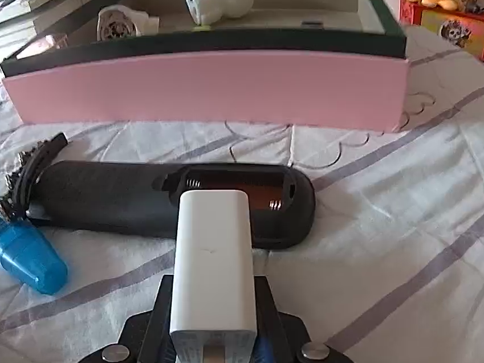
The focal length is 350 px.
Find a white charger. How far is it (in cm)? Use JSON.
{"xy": [212, 265], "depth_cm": 9.5}
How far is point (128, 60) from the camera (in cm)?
19.4
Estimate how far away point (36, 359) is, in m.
0.116
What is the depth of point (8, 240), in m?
0.147
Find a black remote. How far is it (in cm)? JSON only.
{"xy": [161, 202], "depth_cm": 15.2}
